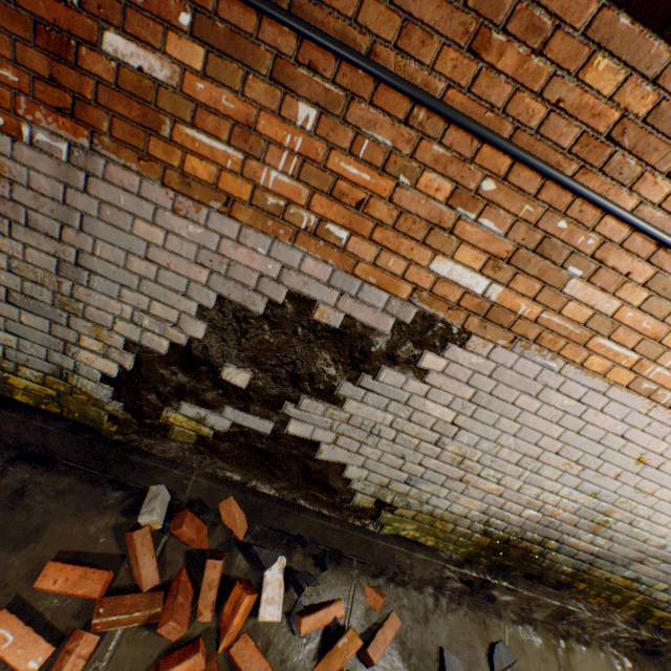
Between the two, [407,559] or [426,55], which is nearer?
[426,55]

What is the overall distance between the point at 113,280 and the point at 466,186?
5.70ft

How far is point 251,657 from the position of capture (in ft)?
6.00

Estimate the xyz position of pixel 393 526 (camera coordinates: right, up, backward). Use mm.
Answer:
(411, -1351, -2369)

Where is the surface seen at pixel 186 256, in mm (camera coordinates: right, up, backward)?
(-727, 385, -1632)

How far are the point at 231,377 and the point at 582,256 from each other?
1.85 m

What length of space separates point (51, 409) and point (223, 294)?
4.61ft

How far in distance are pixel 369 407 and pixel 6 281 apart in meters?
2.03

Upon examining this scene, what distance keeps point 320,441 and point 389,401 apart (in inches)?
20.0

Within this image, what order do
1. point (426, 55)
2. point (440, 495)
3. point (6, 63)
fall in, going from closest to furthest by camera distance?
point (426, 55) < point (6, 63) < point (440, 495)

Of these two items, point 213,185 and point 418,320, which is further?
point 418,320

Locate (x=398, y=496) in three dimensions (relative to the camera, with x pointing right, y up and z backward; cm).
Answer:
(43, -108, -226)

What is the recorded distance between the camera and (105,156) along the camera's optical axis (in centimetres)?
146

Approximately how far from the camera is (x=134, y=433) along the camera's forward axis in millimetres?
2113

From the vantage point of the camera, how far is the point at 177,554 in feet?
6.62

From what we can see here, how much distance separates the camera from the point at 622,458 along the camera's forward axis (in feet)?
6.81

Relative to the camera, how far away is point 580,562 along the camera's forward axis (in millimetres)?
2512

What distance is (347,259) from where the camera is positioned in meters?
1.61

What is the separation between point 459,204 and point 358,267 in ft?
1.71

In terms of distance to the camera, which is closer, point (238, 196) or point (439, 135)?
point (439, 135)

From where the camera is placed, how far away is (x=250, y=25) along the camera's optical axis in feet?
3.99

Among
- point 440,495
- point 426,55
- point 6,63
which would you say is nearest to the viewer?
point 426,55

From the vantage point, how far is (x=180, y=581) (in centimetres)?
191
